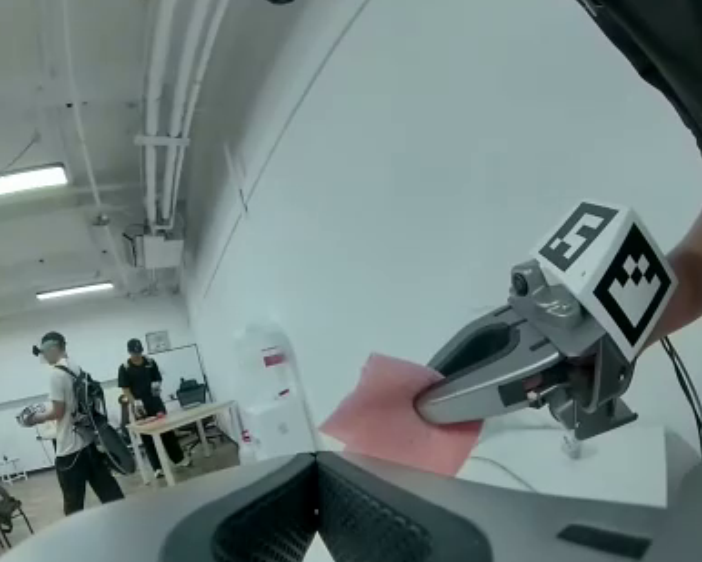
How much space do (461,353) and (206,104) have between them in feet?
9.58

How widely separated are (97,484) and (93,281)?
3.74m

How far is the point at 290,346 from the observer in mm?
1566

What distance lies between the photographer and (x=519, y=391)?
15.5 cm

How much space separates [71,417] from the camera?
1.22 m

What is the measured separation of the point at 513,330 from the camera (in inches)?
7.50

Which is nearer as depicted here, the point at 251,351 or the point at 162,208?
the point at 251,351

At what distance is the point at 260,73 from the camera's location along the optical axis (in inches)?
57.94

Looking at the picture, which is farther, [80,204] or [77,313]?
[77,313]

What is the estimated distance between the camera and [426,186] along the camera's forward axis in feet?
2.66

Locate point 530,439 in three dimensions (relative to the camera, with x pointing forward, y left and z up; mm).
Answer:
(562, -456, -368)

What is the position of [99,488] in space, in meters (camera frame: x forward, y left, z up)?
(1.232, 1.956, -1.591)

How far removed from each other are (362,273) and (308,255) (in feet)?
1.24

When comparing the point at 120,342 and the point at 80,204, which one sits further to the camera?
the point at 120,342

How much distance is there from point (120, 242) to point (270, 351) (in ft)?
11.45

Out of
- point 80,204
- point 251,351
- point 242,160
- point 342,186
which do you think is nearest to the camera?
point 342,186

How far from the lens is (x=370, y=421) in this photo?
184 millimetres

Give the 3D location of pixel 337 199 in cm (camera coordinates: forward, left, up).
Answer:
(111.9, 5.1, 33.4)

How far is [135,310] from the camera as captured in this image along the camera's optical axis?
4208mm

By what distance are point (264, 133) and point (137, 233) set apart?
2389mm

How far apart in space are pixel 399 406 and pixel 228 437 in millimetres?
4532

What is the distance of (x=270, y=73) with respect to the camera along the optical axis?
4.581ft

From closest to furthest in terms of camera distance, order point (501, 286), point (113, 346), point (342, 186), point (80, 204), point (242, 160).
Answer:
point (501, 286)
point (342, 186)
point (242, 160)
point (80, 204)
point (113, 346)
